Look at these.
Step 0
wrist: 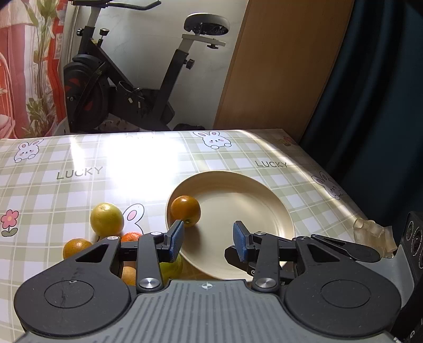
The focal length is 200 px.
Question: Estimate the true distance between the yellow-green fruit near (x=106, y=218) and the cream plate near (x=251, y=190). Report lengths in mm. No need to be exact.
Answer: about 235 mm

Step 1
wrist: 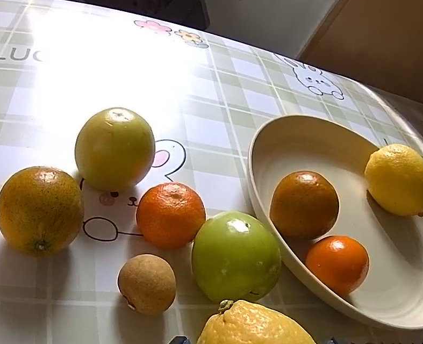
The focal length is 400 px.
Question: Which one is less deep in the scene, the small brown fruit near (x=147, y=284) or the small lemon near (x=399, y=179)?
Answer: the small brown fruit

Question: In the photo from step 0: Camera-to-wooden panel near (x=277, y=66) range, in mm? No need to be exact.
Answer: about 492 mm

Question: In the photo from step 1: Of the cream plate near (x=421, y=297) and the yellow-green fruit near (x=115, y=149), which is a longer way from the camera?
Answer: the cream plate

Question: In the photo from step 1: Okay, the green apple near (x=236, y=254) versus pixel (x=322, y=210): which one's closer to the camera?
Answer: the green apple near (x=236, y=254)

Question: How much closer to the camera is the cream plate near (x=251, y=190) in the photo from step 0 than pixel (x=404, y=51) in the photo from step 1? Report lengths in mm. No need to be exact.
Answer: 254 mm

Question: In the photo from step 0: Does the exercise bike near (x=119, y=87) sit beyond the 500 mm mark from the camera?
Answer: yes

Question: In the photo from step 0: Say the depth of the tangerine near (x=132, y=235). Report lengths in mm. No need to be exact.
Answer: about 214 mm

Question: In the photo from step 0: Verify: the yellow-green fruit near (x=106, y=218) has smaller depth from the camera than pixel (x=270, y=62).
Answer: yes

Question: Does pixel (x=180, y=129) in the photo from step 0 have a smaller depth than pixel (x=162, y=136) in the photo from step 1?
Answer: no

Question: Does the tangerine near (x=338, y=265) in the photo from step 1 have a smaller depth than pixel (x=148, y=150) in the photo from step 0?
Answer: yes

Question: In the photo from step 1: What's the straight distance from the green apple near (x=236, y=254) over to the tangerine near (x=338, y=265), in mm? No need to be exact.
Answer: about 67 mm

